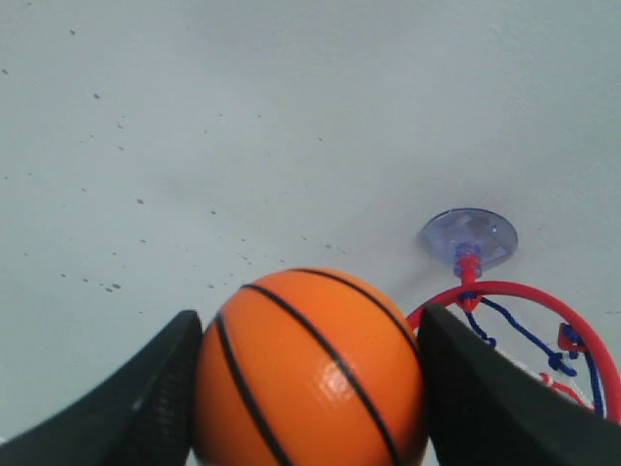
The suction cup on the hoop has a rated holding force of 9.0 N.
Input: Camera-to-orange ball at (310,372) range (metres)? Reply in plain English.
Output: About 0.099 m from the camera.
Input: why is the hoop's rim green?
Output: The rim isn't green, it's red.
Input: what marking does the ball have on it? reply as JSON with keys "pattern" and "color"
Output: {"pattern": "curved stripes", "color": "black"}
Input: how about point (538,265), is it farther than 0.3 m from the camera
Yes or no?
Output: no
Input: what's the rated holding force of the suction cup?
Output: The suction cup is rated to hold 9.0 N.
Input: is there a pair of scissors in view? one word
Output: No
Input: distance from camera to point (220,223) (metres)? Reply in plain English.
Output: Its depth is about 0.241 m.
